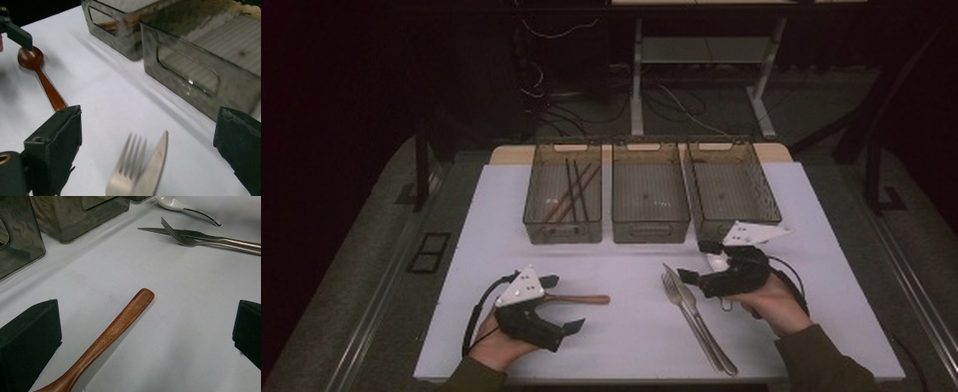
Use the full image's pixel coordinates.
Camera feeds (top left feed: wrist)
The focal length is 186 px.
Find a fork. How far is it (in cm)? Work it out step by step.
Position in the image: (128, 170)
Endpoints: (116, 167), (138, 177)
Apparent size = √((138 - 116)² + (177 - 167)²) = 24 px
Real size ≈ 2.4 cm
Distance = focal length × real size / apparent size = 186 × 2.4 / 24 = 18.6 cm
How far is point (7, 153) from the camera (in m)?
0.062
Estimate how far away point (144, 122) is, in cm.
21.3
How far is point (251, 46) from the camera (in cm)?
28.1
